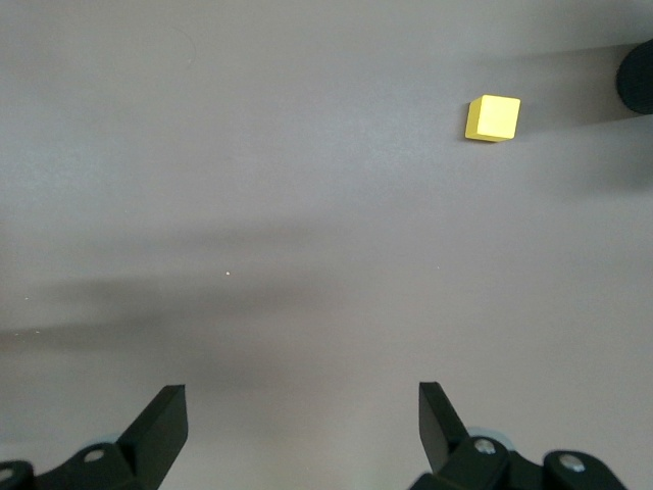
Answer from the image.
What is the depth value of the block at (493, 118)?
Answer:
approximately 0.504 m
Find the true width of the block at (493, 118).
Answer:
approximately 0.064 m
